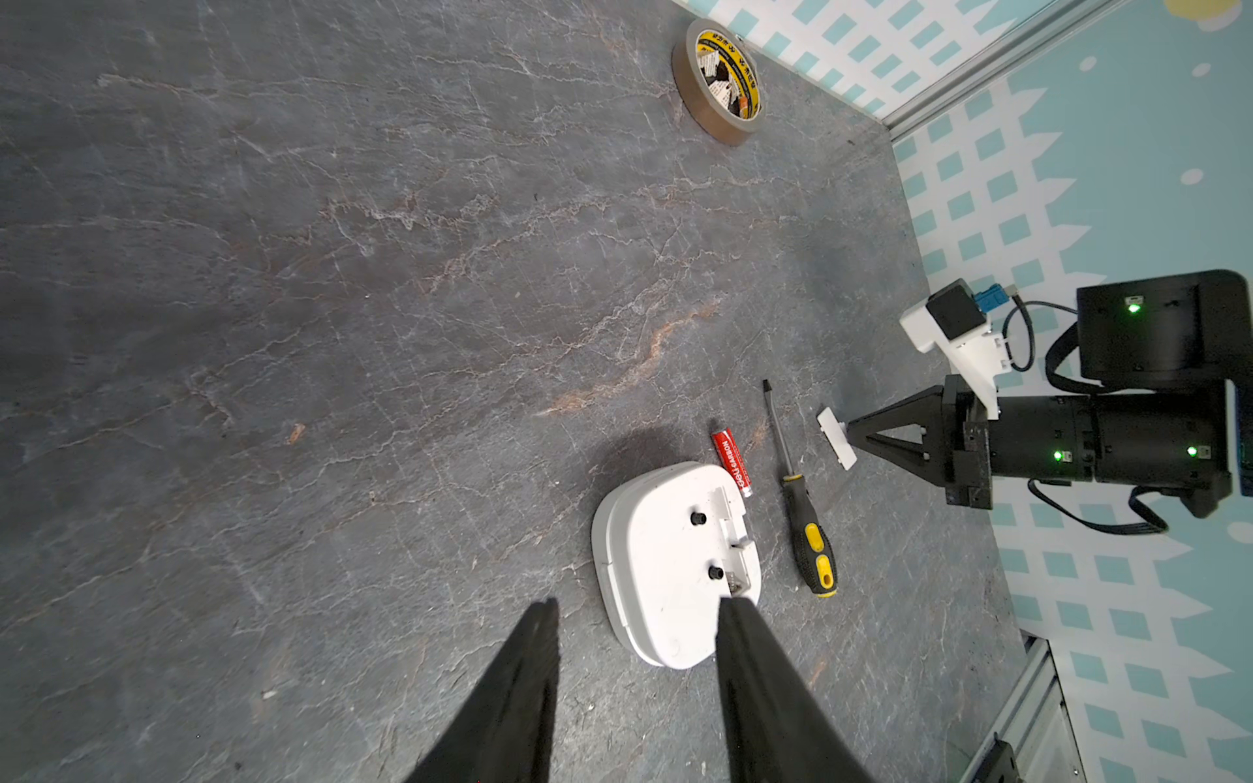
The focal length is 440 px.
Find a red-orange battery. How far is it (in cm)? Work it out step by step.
Position in the image: (728, 452)
Endpoints: (718, 430), (749, 497)
Size in pixels = sqrt((749 - 718)^2 + (497 - 430)^2) = 74 px
Actual size: about 5.2 cm
Depth = focal length * actual size / size in pixels = 440 * 5.2 / 74 = 30.9 cm
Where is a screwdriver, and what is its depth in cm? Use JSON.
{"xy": [811, 547], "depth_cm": 32.4}
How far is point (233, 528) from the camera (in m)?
0.165
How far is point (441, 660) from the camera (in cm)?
19.4
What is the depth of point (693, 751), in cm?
25.6
